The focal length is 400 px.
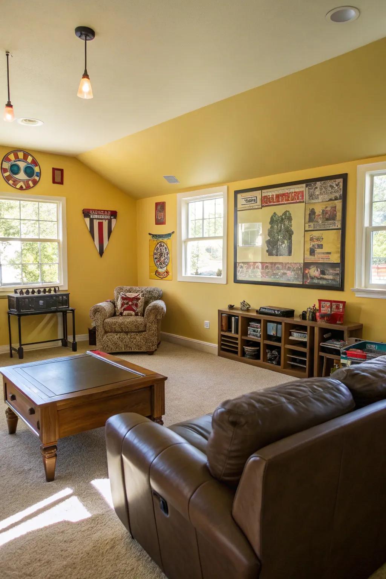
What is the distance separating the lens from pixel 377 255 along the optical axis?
3.81m

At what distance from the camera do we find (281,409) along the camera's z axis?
1.24 meters

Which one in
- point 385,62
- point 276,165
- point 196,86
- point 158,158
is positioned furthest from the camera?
point 158,158

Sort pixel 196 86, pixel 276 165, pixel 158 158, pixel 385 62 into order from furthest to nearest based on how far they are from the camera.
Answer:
pixel 158 158
pixel 276 165
pixel 196 86
pixel 385 62

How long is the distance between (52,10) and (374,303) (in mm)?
3399

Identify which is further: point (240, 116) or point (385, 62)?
point (240, 116)

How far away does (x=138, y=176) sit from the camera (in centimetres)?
578

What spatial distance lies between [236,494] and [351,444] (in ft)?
1.34

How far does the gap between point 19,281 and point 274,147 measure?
149 inches

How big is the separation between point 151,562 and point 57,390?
116 centimetres

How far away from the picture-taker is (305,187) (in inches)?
167

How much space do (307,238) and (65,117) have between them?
2.85 meters

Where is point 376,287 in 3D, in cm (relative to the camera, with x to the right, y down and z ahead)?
(173, -2, 379)

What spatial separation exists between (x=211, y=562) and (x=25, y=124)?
4582 millimetres

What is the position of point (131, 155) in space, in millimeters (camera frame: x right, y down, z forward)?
(-808, -1773, 5289)

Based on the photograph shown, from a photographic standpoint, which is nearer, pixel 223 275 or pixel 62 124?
pixel 62 124

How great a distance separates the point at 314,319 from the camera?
13.4 feet

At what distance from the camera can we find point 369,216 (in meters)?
3.84

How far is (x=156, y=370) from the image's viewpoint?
4.50m

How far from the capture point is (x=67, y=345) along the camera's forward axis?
574cm

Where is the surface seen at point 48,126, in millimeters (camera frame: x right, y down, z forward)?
(-1630, -1829, 4508)

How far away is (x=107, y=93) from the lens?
3.54 metres
